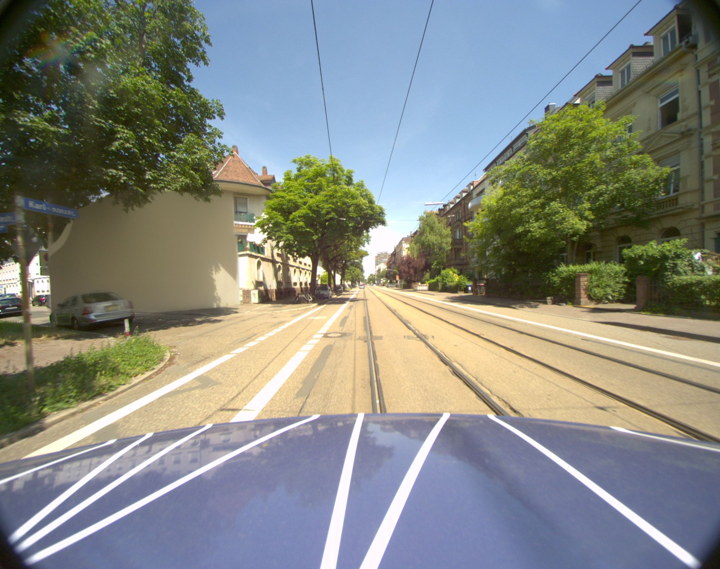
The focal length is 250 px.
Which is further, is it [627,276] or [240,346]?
[627,276]

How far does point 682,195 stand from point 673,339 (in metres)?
12.7

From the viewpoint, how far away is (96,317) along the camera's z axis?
10.4 metres

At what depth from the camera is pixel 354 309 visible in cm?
1661

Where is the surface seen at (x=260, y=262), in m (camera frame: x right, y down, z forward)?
(-8.70, -2.13, 21.87)

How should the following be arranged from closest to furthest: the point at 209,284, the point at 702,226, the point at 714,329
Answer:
the point at 714,329 → the point at 702,226 → the point at 209,284

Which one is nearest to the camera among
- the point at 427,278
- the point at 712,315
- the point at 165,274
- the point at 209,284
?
the point at 712,315

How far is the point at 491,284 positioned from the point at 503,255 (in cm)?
492

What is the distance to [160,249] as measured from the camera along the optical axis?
84.6ft

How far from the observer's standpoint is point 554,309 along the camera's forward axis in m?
12.5

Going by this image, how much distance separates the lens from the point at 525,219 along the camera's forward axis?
14711 mm

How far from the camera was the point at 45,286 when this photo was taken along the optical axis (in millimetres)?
42771

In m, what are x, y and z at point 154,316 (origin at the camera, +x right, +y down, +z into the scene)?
(-13.49, 1.85, 16.43)

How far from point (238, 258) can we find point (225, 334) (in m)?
12.2

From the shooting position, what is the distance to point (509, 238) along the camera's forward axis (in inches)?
671

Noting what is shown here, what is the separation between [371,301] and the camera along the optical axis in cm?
2027

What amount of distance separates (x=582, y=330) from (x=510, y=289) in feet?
42.2

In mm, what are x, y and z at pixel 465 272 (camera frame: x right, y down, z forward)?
(15130, -2072, 36561)

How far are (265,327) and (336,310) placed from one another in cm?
644

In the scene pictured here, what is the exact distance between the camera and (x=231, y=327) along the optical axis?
35.4ft

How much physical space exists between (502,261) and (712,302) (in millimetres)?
9967

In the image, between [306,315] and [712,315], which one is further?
[306,315]
